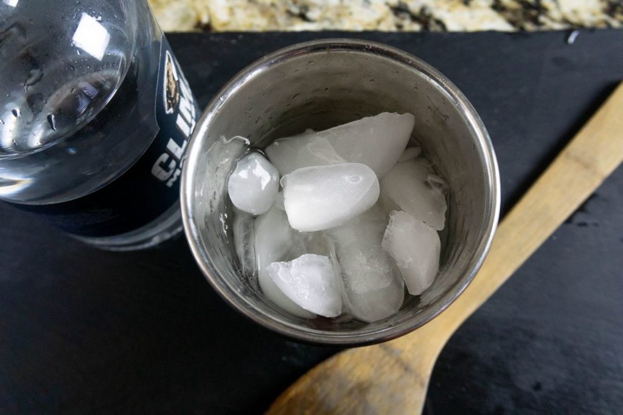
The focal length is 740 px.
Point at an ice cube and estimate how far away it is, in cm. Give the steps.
Location: (347, 145)
Opposite edges: (268, 157), (410, 133)
Size in pixels = sqrt((410 - 268)**2 + (157 - 133)**2) = 144 px
True size ~ 4.0 cm
Depth = focal length * true size / size in pixels = 740 * 4.0 / 144 = 20.6 cm
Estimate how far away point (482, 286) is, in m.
0.234
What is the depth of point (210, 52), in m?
0.270
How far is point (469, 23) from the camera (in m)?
0.276
